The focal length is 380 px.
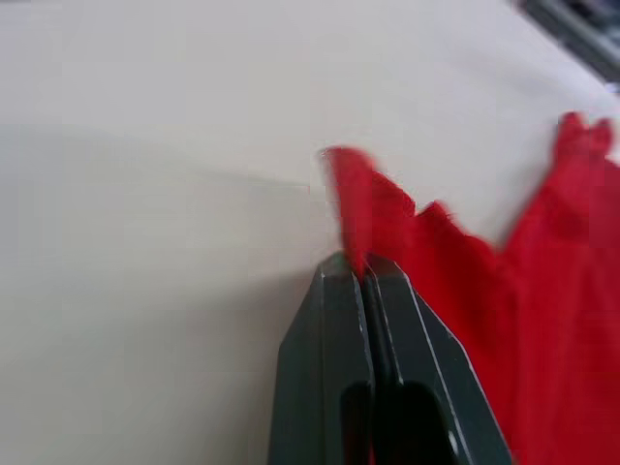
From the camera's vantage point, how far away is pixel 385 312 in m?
0.07

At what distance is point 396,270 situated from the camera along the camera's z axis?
0.07 metres

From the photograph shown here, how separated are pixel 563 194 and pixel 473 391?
0.583ft

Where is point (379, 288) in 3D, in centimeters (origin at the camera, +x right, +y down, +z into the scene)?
(1.3, 1.0, 7.0)

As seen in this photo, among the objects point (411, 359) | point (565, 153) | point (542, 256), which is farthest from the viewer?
point (565, 153)

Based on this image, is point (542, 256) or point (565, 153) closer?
point (542, 256)

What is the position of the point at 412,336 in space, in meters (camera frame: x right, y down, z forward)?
(0.017, 0.017, 0.062)

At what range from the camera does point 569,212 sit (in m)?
0.19

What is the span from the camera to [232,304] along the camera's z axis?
96 mm

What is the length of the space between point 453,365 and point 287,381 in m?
0.03

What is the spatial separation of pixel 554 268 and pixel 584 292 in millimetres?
16

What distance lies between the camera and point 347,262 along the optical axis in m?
0.08

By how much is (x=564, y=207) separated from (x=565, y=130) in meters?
0.10

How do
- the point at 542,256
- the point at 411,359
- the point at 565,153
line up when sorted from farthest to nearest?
the point at 565,153 > the point at 542,256 > the point at 411,359

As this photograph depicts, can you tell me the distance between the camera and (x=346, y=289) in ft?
0.23

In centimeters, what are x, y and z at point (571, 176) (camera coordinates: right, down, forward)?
(14.3, -3.0, 20.6)

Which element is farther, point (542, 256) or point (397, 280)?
point (542, 256)

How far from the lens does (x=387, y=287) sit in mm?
70

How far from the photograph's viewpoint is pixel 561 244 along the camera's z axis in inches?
6.76

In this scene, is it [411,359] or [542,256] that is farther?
[542,256]

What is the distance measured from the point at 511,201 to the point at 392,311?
150 millimetres

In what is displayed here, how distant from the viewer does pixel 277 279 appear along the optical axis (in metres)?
0.10
